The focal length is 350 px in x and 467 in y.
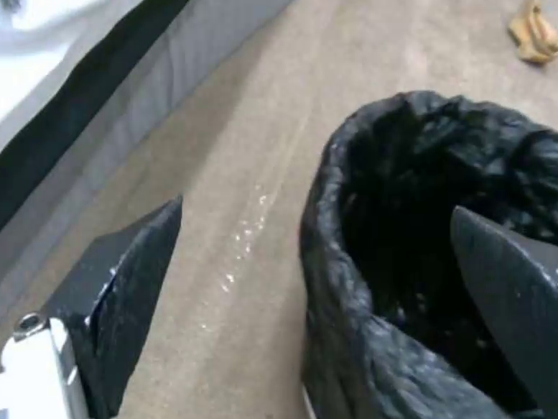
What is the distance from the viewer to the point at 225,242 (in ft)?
1.841

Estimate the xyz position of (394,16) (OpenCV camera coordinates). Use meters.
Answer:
(0.316, -0.394, 0.951)

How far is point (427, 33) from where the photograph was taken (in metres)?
0.929

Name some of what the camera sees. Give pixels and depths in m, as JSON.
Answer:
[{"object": "black liner", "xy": [375, 384], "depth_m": 0.216}]

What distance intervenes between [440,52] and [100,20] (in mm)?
834

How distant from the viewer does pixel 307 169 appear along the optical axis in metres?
0.652

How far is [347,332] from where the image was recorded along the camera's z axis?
23.3 centimetres

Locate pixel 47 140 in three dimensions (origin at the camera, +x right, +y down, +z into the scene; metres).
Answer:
(-0.224, -0.050, 0.341)

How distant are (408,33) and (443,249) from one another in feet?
2.084

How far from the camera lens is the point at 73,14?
27.4 centimetres

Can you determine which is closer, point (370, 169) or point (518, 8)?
point (370, 169)

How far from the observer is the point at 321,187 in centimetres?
28.5

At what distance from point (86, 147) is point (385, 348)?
48.5cm

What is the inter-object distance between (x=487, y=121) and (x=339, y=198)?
178 mm

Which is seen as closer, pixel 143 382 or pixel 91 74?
pixel 91 74

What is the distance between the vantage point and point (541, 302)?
0.295ft

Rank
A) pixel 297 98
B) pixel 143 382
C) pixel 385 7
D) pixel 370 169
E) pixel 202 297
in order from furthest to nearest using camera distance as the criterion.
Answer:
pixel 385 7
pixel 297 98
pixel 202 297
pixel 143 382
pixel 370 169

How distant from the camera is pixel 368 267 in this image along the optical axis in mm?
484
